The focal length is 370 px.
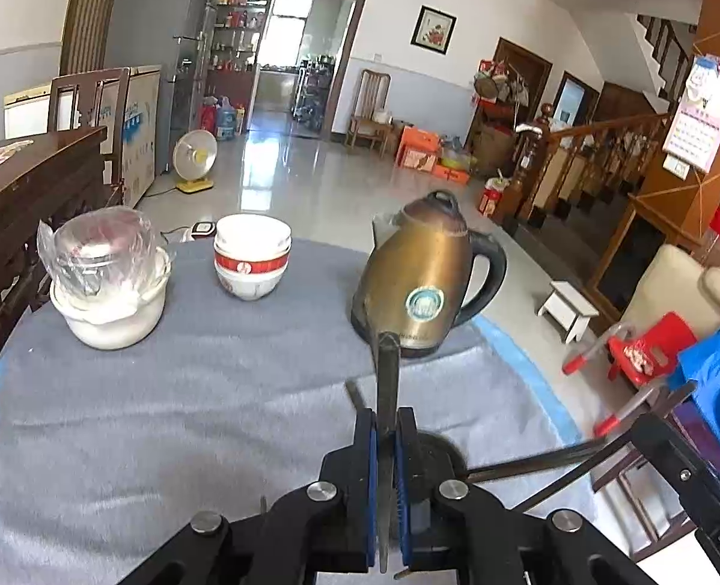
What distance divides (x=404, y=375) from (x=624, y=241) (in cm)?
208.7

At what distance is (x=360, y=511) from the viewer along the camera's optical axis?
0.07 meters

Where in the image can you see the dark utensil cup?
[454,451]

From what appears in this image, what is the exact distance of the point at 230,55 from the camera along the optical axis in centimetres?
342.4

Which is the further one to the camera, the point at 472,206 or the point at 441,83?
the point at 441,83

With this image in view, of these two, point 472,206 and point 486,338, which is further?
point 472,206

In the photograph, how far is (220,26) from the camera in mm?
3173

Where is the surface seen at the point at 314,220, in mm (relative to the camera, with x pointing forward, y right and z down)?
(2355, -299, -471)

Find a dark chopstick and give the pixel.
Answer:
[387, 375]

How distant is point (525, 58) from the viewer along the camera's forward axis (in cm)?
396.6

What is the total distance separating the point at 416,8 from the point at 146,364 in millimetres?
4774

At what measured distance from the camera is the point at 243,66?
356.4cm

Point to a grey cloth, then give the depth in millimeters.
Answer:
(169, 405), 370 millimeters

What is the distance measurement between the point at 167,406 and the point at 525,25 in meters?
5.56

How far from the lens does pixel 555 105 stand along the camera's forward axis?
4.43 m

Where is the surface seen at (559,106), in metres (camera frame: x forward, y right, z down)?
(4.467, 2.943, -2.891)

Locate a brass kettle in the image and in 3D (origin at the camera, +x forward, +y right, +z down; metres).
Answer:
[427,272], at (0.466, 0.086, -0.025)

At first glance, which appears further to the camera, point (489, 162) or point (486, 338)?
point (489, 162)

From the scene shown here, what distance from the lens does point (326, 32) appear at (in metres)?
3.76

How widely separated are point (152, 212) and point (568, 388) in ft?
8.21

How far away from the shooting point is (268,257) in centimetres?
50.2
